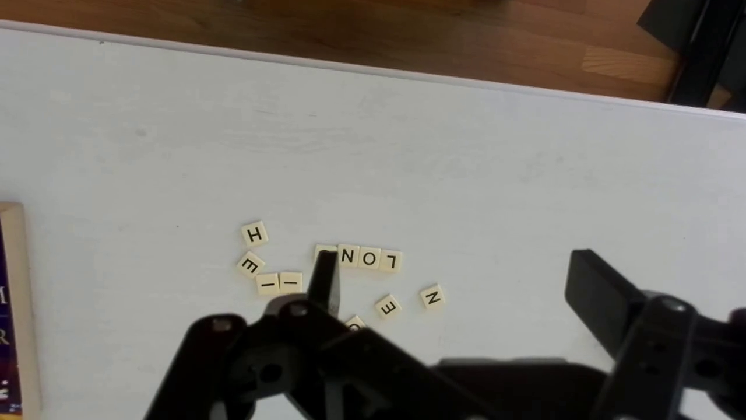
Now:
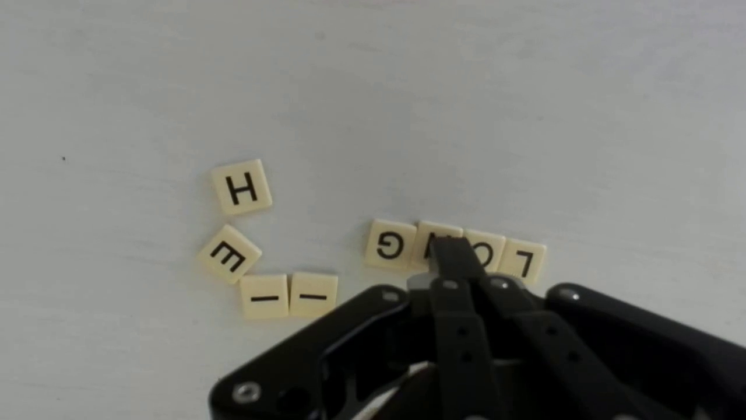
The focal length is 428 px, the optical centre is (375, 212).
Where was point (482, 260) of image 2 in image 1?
[370, 261]
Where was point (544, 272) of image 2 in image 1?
[404, 265]
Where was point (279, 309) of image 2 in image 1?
[275, 289]
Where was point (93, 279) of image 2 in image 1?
[189, 280]
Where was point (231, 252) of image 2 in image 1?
[251, 263]
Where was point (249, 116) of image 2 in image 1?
[256, 202]
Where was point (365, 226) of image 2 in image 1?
[313, 248]
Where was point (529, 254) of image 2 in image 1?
[393, 256]
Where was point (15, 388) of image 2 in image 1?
[153, 334]
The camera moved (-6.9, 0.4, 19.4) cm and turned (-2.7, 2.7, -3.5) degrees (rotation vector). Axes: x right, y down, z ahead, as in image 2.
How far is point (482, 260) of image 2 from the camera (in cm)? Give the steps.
In image 1: (370, 261)
Lens distortion: small
Without the rotation = (370, 261) rotated by (2.7, -2.7, 3.5) degrees = (348, 240)
Shift in x = 348 - 482 = -134 px
Pixels from centre = 348 - 375 = -27 px
Depth = (focal length · move right - pixels from centre · move ahead) / shift = (428 · (-6.9) - (-27) · 19.4) / (-134) = (-2953.2 - (-523.8)) / (-134) = -2429.4 / (-134) = 18.1 cm
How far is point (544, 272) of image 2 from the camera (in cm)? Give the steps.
In image 1: (404, 265)
Lens distortion: small
Without the rotation = (404, 265) rotated by (2.7, -2.7, 3.5) degrees = (381, 246)
Shift in x = 381 - 544 = -163 px
Pixels from centre = 381 - 375 = 6 px
Depth = (focal length · move right - pixels from centre · move ahead) / shift = (428 · (-6.9) - 6 · 19.4) / (-163) = (-2953.2 - 116.4) / (-163) = -3069.6 / (-163) = 18.8 cm
